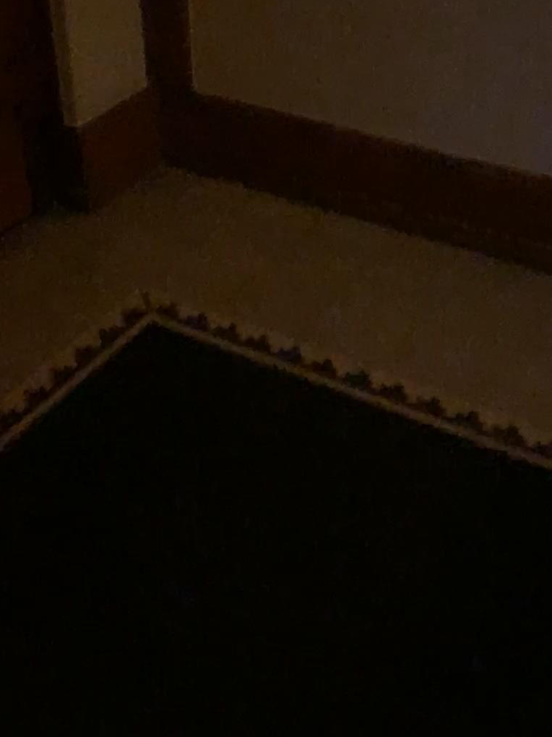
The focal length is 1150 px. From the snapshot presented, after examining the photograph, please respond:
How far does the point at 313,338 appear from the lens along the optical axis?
2.47 meters

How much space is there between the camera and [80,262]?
8.90 ft

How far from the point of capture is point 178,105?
117 inches

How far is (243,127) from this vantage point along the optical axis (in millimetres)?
2914

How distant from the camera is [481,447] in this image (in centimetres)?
218

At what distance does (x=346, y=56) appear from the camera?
8.74ft

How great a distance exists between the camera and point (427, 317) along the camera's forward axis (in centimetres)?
252

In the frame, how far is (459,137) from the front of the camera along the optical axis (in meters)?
2.61
